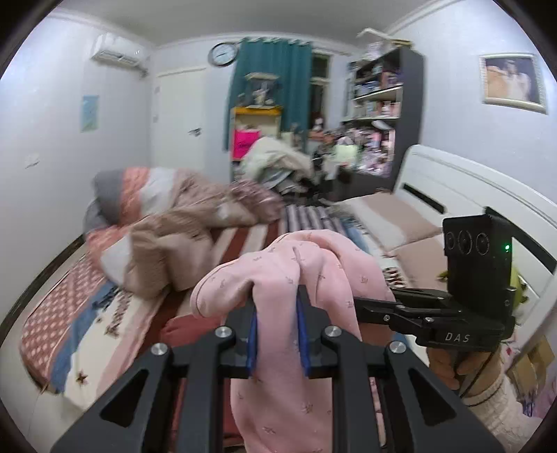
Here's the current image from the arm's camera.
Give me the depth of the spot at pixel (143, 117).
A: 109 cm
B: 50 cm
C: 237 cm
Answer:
C
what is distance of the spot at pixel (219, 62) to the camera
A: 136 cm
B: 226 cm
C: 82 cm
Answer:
B
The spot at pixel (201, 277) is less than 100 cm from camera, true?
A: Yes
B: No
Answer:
A
